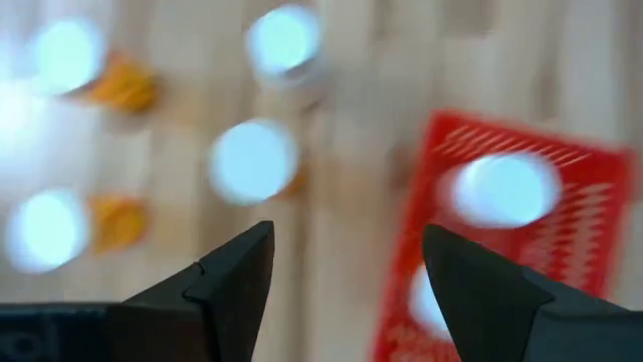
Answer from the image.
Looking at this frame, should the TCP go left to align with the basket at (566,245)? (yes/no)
No
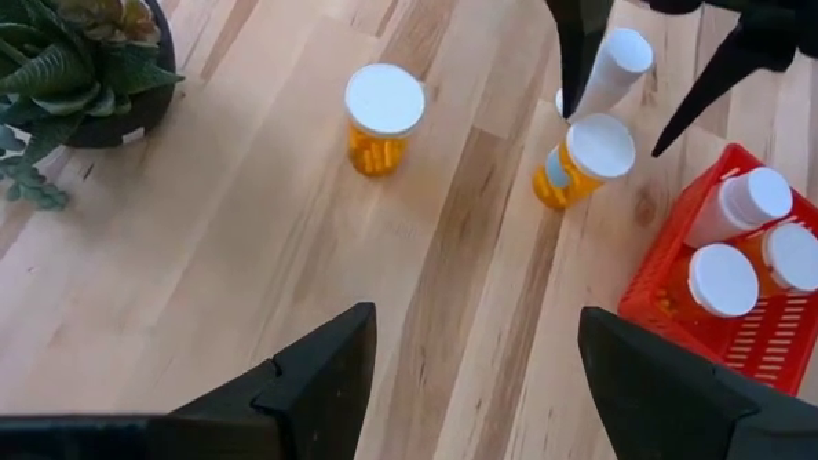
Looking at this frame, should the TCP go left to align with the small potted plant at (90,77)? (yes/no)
Yes
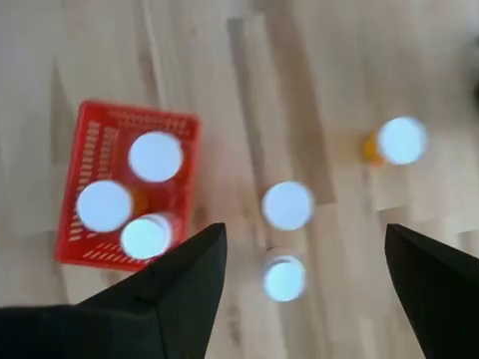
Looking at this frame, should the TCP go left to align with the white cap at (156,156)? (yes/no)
Yes
